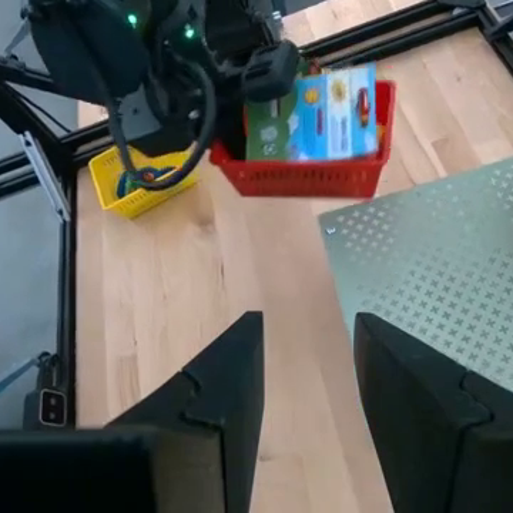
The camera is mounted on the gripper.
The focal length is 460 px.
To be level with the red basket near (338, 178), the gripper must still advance 0.293 m.
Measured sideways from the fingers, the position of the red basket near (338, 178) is 0.045 m to the right.
